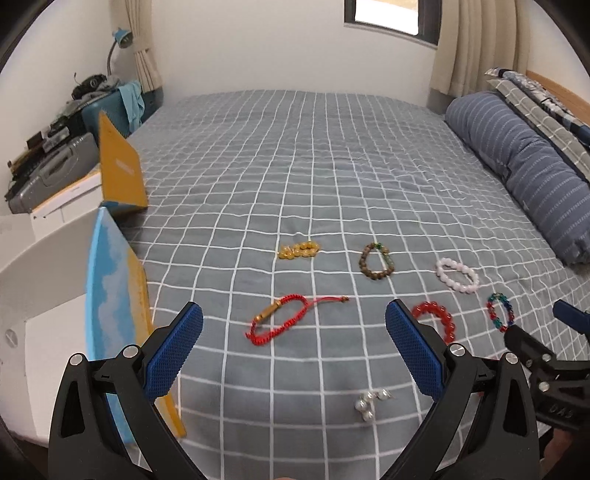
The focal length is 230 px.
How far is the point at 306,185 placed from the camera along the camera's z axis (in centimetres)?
43.6

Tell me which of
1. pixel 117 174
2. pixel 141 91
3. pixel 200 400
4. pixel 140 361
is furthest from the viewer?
pixel 141 91

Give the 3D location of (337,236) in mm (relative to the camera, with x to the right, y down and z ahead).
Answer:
(64, -9, 329)

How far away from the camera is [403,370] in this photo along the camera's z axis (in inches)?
7.62

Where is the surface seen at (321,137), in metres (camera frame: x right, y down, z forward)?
(0.084, -0.314, 0.627)

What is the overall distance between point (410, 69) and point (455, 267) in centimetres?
107.7

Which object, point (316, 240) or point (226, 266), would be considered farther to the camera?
point (316, 240)

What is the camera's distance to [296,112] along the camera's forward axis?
783mm

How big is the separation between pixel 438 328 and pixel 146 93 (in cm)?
140.0

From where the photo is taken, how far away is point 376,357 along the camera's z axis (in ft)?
0.68

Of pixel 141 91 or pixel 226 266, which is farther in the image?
pixel 141 91

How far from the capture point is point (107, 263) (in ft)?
0.52

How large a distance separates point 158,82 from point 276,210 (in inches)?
43.89

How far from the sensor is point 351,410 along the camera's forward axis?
169 millimetres

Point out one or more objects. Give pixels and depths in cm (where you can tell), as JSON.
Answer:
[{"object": "red cord bracelet", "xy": [284, 319]}, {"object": "brown bead bracelet", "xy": [375, 261]}, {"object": "striped bolster pillow", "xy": [531, 173]}, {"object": "grey checked bedspread", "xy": [295, 166], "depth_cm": 49.8}, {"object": "open blue-and-orange box", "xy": [114, 295], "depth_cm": 15.3}]

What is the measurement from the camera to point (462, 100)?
65.1 centimetres

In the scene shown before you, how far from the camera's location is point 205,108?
828 mm

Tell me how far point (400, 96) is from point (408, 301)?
3.672 feet
